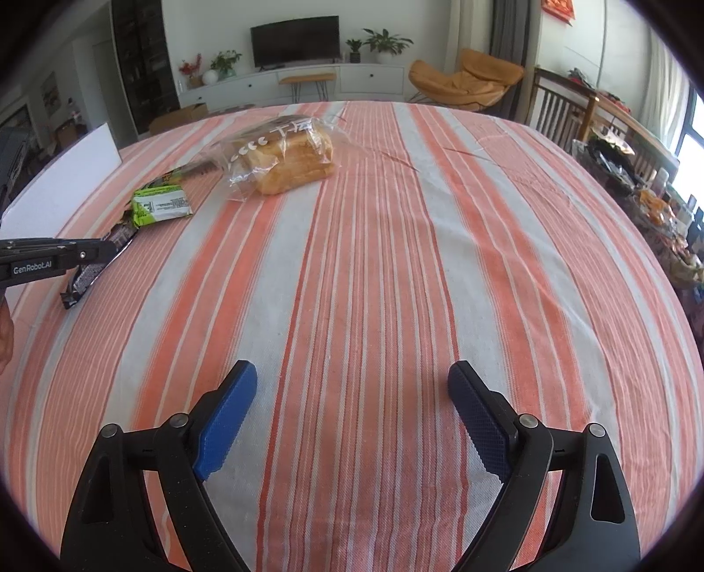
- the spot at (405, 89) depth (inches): 79
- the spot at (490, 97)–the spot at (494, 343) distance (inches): 73
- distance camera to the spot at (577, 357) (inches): 4
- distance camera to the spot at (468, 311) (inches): 5
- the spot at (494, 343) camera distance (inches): 5
